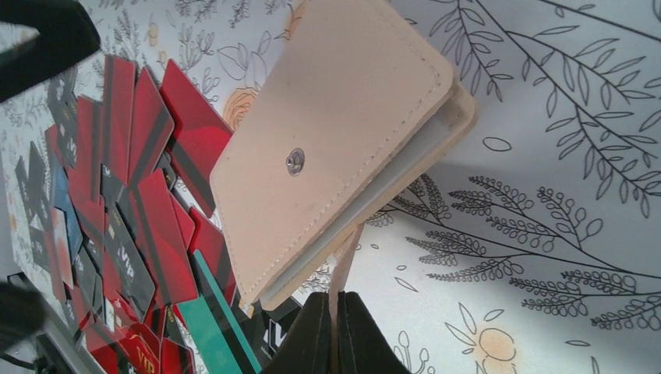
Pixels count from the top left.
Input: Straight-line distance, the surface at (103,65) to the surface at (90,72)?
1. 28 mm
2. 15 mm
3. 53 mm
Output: 1.
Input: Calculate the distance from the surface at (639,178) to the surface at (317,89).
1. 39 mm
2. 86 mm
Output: 2.
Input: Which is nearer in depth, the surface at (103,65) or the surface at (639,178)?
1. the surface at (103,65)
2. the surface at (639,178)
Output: 2.
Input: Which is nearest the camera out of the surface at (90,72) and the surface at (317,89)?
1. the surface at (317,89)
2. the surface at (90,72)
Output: 1.
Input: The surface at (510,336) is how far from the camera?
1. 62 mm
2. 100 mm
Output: 2.
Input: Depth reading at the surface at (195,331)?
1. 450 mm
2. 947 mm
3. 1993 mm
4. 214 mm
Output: 4.
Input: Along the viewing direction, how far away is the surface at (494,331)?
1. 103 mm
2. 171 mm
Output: 1.
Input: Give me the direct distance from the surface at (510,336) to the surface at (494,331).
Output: 4 mm
